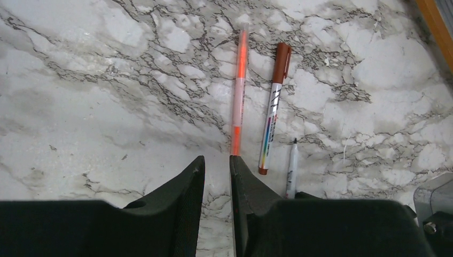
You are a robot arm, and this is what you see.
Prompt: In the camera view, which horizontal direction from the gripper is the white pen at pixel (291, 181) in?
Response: right

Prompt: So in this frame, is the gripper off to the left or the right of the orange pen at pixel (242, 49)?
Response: left

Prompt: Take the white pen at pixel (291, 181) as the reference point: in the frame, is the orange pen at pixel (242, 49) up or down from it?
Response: up

